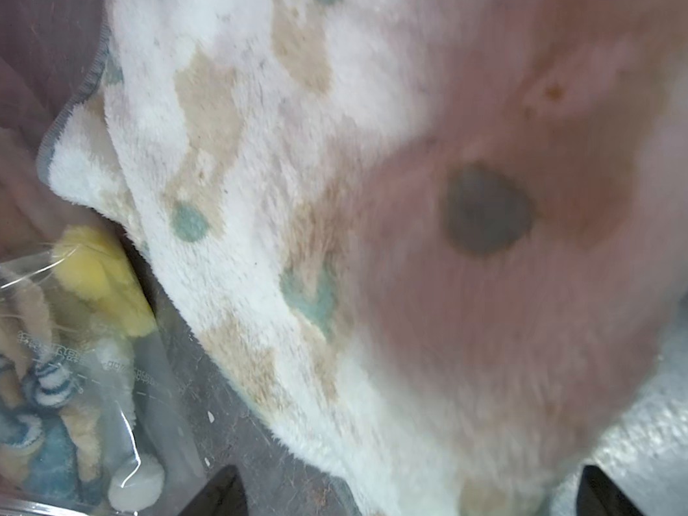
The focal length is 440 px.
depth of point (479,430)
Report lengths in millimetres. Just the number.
93

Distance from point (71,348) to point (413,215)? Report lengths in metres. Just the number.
0.315

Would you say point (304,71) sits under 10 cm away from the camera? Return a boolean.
False

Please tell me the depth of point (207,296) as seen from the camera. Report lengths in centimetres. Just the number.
24.1

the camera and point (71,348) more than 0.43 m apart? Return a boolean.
False

